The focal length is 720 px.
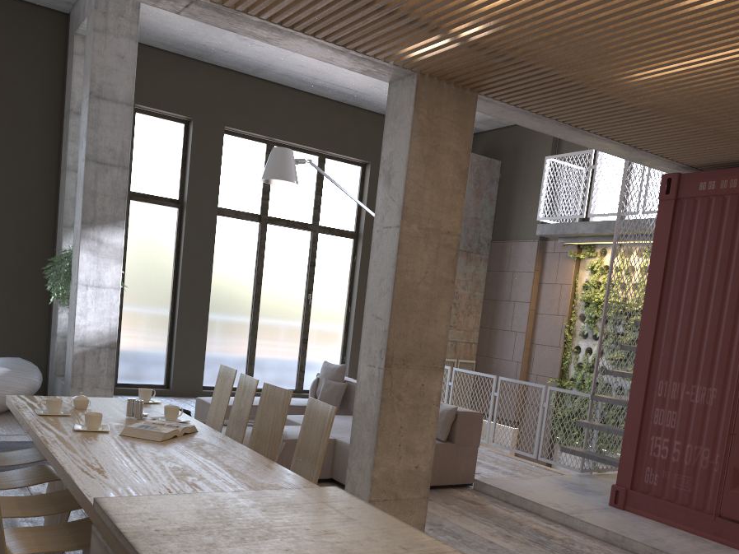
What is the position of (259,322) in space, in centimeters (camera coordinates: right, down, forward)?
(-186, 77, 1230)

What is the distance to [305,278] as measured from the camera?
41.8ft

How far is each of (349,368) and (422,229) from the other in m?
8.28

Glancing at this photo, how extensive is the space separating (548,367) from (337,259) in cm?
416

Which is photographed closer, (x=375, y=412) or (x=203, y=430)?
(x=203, y=430)

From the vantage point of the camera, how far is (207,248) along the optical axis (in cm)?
1159

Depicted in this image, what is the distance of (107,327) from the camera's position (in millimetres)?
8835

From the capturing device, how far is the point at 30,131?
9.97m

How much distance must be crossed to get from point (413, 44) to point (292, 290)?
8.43 meters

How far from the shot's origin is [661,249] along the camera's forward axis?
6.64 m

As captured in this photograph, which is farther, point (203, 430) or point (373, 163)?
point (373, 163)

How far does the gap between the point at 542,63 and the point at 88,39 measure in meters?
6.34

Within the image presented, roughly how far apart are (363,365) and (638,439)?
3.01m

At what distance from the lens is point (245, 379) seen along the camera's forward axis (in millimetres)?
4668

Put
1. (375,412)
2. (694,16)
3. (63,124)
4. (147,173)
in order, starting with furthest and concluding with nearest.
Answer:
(147,173)
(63,124)
(375,412)
(694,16)

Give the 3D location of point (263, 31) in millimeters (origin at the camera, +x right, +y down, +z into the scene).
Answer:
(-630, -1433, 4580)

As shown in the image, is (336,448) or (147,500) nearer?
(147,500)

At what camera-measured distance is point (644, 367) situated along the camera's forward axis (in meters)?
6.57

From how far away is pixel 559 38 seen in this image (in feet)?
13.6

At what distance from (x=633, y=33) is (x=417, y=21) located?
3.72 ft

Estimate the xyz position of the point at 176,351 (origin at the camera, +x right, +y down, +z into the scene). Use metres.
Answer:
(-3.03, 1.16, 11.33)

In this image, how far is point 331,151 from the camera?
41.9 feet

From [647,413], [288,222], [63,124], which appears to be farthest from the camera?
[288,222]
